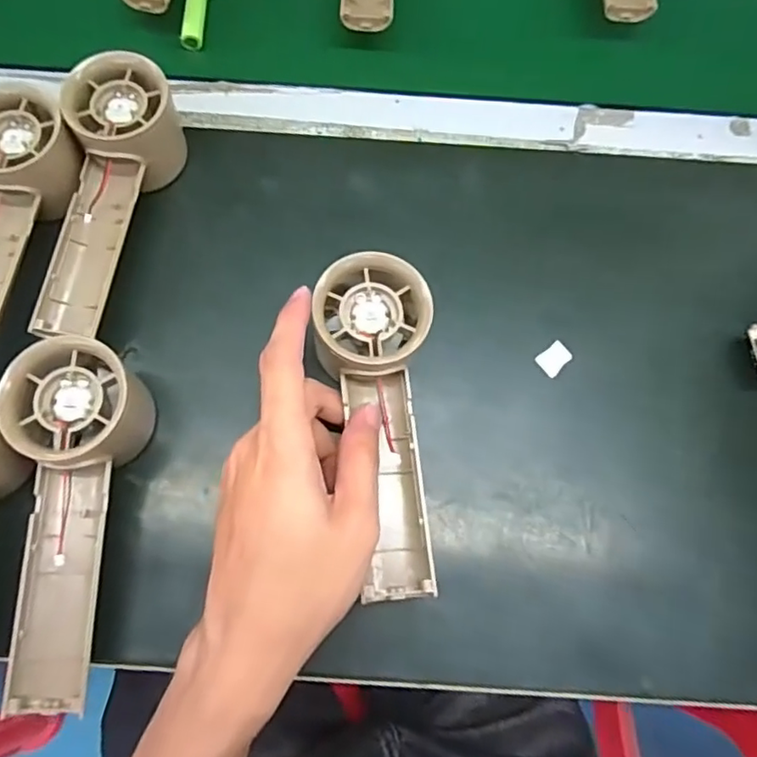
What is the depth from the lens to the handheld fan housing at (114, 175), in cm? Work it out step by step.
Edge pixels: (134, 52), (95, 337)
Real size across the view ≈ 15.8 cm
Size in pixels = √((134 − 95)² + (337 − 52)²) = 288 px
Focal length ≈ 600 px
Distance from the camera = focal length × real size ÷ size in pixels = 600 × 15.8 ÷ 288 = 32.9 cm
